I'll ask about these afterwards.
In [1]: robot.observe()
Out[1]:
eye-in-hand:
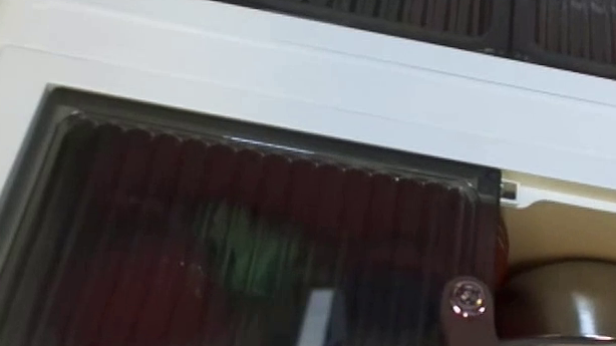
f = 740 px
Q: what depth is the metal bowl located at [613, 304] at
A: ~391 mm.
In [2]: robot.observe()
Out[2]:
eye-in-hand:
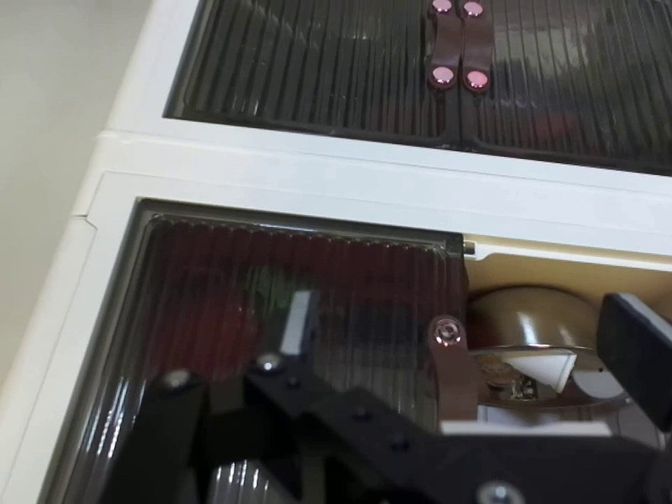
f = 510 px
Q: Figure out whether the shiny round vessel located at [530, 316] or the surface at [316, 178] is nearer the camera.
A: The surface at [316, 178].
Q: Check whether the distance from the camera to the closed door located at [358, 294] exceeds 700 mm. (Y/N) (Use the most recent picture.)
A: N.
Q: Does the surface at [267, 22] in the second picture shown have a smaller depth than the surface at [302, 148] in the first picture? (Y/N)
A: N.
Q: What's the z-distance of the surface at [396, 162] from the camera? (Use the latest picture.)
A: ~326 mm.
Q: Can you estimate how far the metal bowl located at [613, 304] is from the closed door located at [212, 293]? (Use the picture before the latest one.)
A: ~231 mm.
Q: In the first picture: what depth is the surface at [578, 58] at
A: ~352 mm.
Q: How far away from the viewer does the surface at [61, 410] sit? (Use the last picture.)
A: ~260 mm.
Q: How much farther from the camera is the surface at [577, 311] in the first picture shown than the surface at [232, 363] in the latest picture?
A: 112 mm.
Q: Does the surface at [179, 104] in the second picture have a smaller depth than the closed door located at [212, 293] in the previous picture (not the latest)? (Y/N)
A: N.
